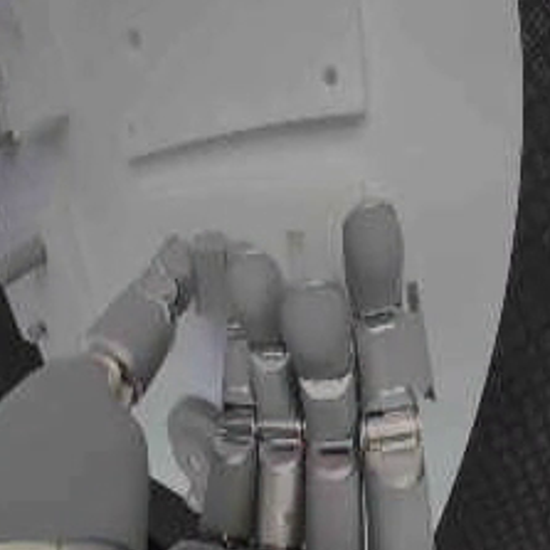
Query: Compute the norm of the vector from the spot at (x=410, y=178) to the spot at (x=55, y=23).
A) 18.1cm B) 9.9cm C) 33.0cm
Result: A
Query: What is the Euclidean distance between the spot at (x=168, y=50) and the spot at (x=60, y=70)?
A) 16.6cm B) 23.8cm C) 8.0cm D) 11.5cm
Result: C
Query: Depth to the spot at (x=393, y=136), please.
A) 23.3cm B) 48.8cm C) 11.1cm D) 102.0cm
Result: C
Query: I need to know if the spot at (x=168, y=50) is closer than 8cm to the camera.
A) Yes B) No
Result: B
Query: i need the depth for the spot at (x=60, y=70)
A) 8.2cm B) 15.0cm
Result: B
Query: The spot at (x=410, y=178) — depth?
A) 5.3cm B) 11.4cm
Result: B
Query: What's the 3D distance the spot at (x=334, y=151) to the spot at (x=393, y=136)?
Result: 2.1cm
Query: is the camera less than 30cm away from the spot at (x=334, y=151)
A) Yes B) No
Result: A
